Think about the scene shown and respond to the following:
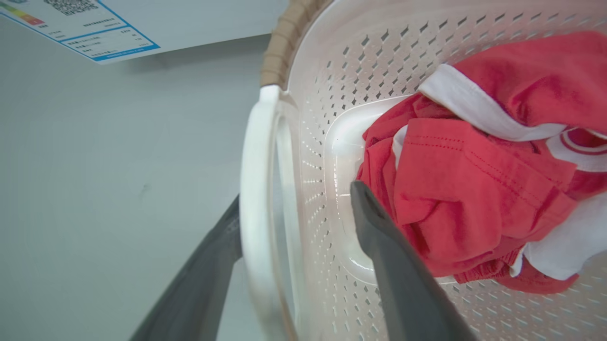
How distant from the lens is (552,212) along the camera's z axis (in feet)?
0.432

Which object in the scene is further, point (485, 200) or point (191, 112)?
point (191, 112)

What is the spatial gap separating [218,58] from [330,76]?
6.44 inches

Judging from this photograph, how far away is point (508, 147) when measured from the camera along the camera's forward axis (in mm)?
146

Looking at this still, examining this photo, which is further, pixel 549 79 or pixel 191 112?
pixel 191 112

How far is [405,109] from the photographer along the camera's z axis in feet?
0.604

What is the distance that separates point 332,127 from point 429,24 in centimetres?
9.7

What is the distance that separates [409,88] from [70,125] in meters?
0.367

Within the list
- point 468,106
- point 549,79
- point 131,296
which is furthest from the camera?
point 131,296

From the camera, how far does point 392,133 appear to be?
0.598ft

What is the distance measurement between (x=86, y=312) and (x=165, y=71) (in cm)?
29.8

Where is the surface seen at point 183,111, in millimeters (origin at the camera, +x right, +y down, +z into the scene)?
(-134, -78, 255)

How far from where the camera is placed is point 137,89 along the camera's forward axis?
255 mm

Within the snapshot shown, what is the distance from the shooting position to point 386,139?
0.175 metres

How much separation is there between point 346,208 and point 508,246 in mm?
120

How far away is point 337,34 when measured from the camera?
12.7 centimetres

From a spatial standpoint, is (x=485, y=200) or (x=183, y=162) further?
(x=183, y=162)

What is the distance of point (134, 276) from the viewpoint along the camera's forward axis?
257 millimetres

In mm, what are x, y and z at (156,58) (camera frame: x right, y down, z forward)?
(-166, -139, 253)

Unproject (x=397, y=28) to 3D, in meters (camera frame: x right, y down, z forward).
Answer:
(0.057, -0.093, 0.137)

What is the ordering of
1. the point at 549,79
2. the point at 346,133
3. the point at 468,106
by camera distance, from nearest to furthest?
1. the point at 549,79
2. the point at 468,106
3. the point at 346,133

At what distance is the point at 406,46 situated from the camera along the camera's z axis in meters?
0.151

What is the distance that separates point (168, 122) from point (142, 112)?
0.033m
